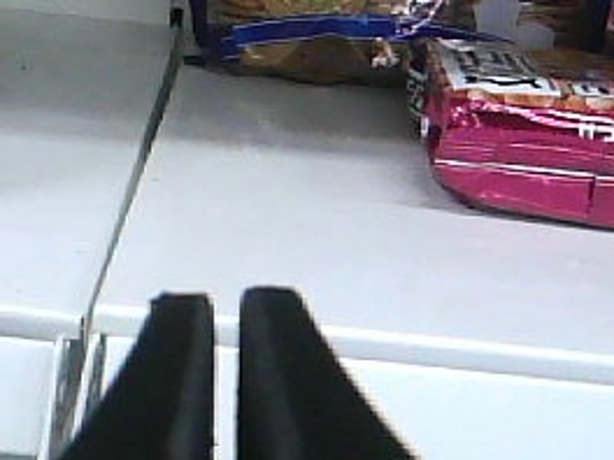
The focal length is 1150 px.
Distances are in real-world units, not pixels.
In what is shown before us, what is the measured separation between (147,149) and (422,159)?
0.10 metres

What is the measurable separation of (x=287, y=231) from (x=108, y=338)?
83 millimetres

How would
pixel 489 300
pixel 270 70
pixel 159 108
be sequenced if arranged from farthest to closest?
pixel 270 70 → pixel 159 108 → pixel 489 300

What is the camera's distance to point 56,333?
0.30m

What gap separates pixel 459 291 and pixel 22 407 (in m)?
0.12

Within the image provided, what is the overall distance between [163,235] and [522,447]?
119 mm

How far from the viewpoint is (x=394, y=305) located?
12.38 inches

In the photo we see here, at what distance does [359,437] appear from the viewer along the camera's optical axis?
8.9 centimetres

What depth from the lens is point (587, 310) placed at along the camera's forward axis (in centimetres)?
32.6

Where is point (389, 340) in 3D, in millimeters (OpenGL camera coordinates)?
(20, -27, -296)

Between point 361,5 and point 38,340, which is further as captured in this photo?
point 361,5

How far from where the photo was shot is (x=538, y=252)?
362mm

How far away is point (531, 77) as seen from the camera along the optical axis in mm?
393

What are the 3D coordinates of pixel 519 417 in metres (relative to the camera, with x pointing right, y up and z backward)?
(0.051, -0.044, -0.291)

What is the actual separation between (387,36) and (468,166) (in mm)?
151

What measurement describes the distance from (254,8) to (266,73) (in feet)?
0.10

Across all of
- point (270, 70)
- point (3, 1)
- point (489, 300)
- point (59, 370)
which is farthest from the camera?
point (3, 1)

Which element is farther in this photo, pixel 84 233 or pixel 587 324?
pixel 84 233

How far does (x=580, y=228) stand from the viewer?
385mm

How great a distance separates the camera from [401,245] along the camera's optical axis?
0.35m

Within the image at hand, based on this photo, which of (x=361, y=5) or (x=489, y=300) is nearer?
(x=489, y=300)

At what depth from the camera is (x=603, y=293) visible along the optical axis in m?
0.34

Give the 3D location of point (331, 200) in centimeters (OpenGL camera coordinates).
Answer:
(0.8, 1.0, -38.6)
